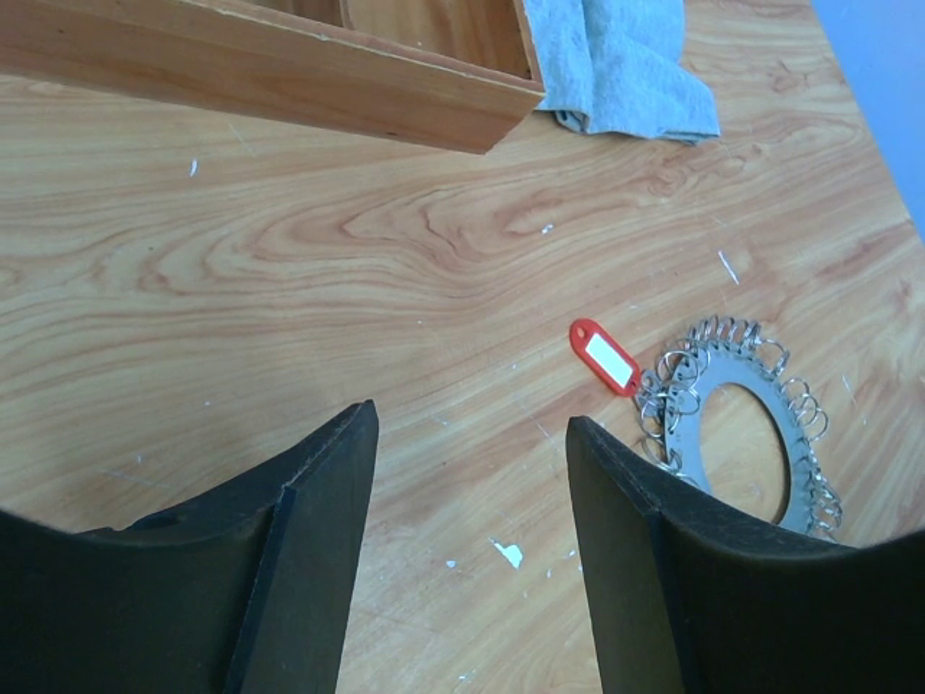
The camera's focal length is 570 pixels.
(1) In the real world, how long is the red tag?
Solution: 4.9 centimeters.
